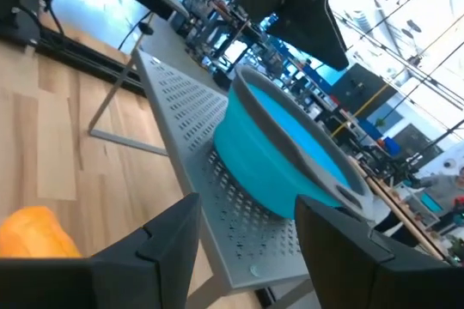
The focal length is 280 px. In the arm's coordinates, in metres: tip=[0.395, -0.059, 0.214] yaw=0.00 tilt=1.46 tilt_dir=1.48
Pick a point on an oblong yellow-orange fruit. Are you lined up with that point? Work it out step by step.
Oblong yellow-orange fruit: pixel (32, 235)
Going straight down, the gripper lands: below the image
Error right in the image ~ -0.071 m
Error up in the image ~ 0.077 m
Image right, in the arm's axes = (cos(yaw), sin(yaw)) = (cos(0.00), sin(0.00)) = (1.000, 0.000)
Image up, in the arm's axes = (-sin(yaw), cos(yaw)) = (0.000, 1.000)
Move = error right * image right + error up * image up = -0.071 * (1.000, 0.000) + 0.077 * (0.000, 1.000) = (-0.071, 0.077) m
Goal = tip + move = (0.395, -0.059) + (-0.071, 0.077) = (0.324, 0.018) m
Distance to move = sqrt((-0.071)**2 + 0.077**2) = 0.105 m
Lined up (within 0.02 m)? 0.105 >= 0.02, so no
